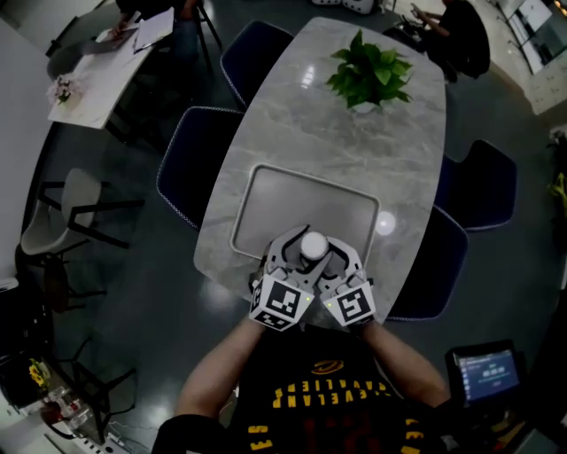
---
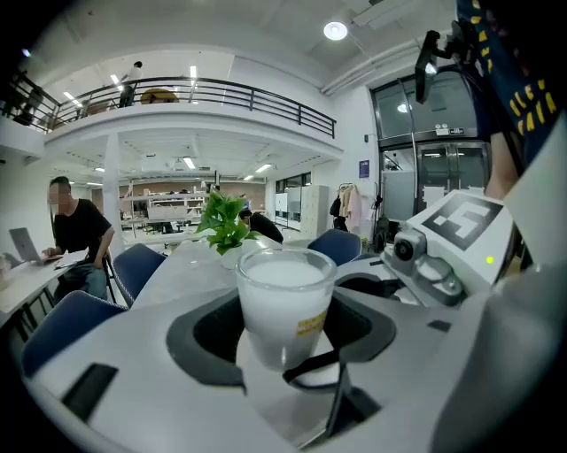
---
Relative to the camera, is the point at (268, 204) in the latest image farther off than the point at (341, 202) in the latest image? yes
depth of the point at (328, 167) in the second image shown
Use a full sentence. The point at (328, 167) in the second image shown appears at a camera distance of 4.14 m.
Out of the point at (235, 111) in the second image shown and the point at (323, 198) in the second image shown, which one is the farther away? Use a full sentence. In terms of distance to the camera, between the point at (235, 111) in the second image shown and the point at (323, 198) in the second image shown the larger belongs to the point at (323, 198) in the second image shown.
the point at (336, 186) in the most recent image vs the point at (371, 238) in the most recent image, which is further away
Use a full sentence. Seen from the camera, of the point at (336, 186) in the most recent image and the point at (371, 238) in the most recent image the further one is the point at (336, 186) in the most recent image.
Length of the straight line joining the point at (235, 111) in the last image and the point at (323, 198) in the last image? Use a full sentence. Measured in 3D, the distance from the point at (235, 111) in the last image to the point at (323, 198) in the last image is 3.32 m.
